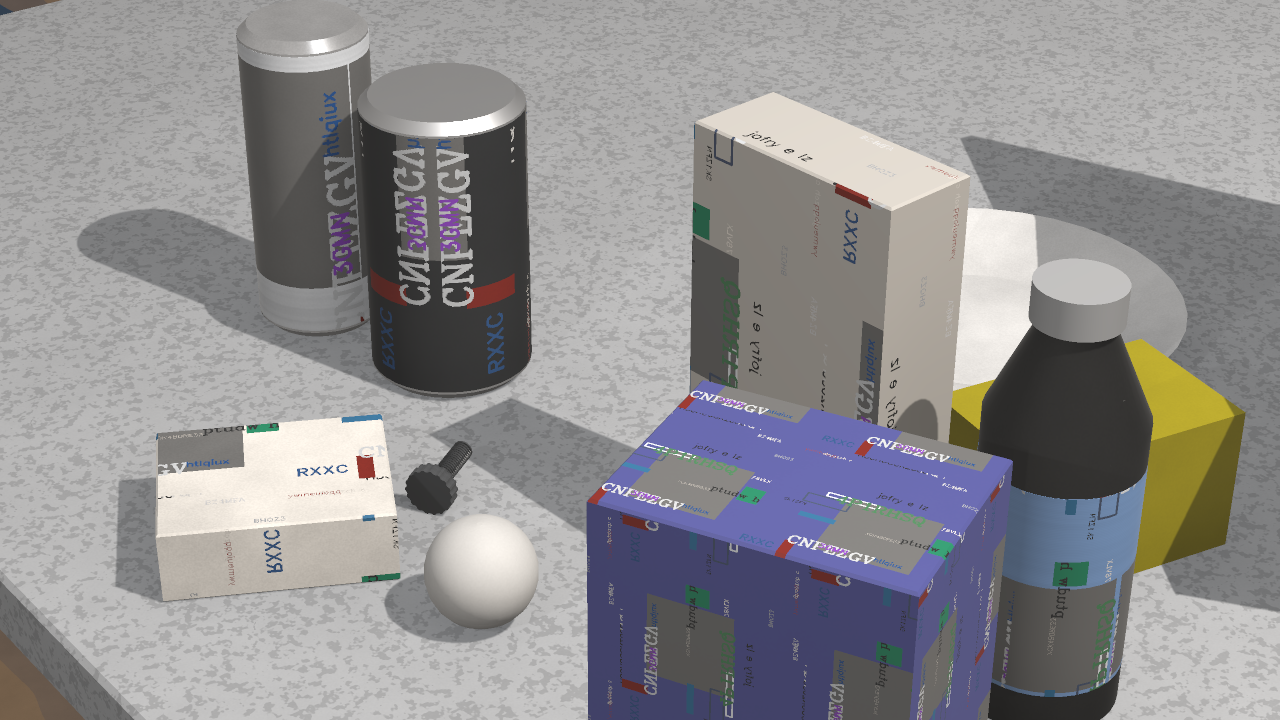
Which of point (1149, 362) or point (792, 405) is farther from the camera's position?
point (1149, 362)

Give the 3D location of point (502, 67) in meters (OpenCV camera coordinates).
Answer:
(-0.073, -0.155, 1.252)

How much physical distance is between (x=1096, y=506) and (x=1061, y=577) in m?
0.028

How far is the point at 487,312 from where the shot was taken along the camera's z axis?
36.92 inches

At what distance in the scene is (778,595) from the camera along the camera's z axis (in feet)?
1.897

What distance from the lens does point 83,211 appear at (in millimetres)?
1102

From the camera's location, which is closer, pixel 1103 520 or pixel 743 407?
pixel 743 407

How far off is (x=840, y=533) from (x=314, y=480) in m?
0.318

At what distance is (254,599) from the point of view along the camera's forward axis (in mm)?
836

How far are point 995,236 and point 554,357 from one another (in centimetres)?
21.3

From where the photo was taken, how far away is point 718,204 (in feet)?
2.604

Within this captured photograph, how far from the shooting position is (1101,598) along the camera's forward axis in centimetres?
75.0

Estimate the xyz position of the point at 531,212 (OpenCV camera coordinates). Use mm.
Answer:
(-51, -69, 1103)

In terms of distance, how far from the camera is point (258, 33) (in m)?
0.940

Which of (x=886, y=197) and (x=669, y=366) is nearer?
(x=886, y=197)

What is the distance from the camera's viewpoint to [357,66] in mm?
948

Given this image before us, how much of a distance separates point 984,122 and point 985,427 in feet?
1.572

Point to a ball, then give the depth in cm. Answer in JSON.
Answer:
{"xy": [481, 571], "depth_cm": 79.7}
